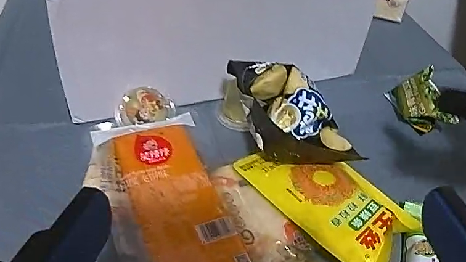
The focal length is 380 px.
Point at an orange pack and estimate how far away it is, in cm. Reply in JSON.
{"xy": [195, 249], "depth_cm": 19.8}
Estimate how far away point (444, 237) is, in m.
0.090
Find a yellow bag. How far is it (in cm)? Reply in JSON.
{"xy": [332, 202], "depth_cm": 24.4}
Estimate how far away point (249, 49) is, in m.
0.318
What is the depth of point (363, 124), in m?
0.345
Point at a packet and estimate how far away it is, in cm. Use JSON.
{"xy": [294, 127], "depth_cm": 25.4}
